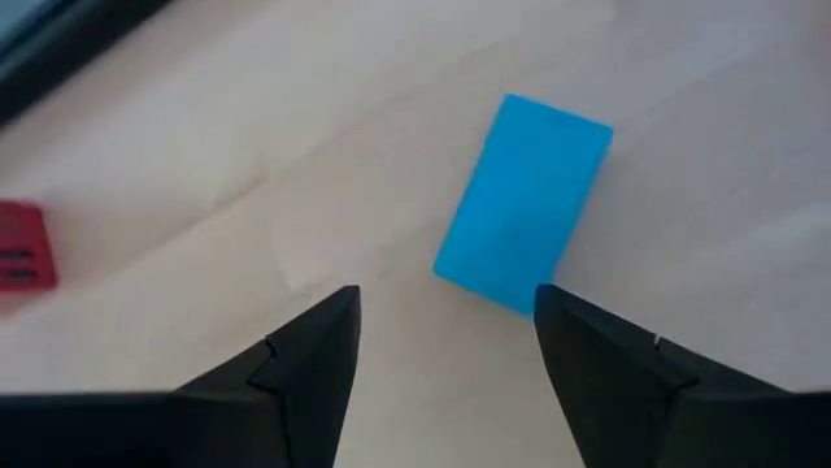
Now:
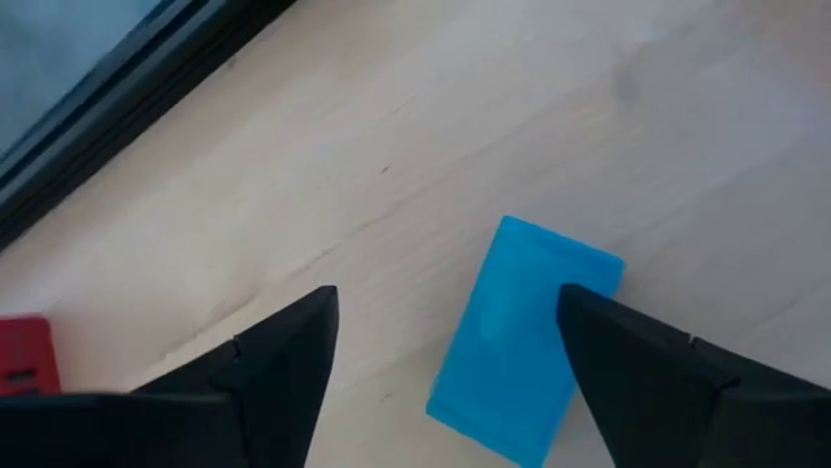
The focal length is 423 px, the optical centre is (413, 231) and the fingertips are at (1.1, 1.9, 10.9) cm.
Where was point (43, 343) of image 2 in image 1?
[37, 230]
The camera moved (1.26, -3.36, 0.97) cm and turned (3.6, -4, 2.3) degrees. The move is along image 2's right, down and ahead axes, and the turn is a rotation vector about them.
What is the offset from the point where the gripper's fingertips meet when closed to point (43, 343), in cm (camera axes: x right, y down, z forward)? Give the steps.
Match in image 1: (37, 230)
Lens distortion: small
Corrected for the turn = (37, 230) rotated by (-3.6, 4, -2.3) degrees = (87, 270)
Shift in y = 270 - 343 = -73 px
Pixels from centre = 270 - 231 = 39 px
Depth = (focal length · move down - pixels from centre · move ahead) / shift = (423 · (-3.36) - 39 · 0.97) / (-73) = (-1421.28 - 37.83) / (-73) = -1459.11 / (-73) = 20.0 cm
Right of the camera ≈ -17.7 cm
Down from the camera ≈ 5.4 cm
From the fingertips = (right, down, depth) - fingertips = (-17.7, 5.4, 20.0) - (1.1, 1.9, 10.9) = (-18.8, 3.5, 9.1) cm
Between the fingers? no
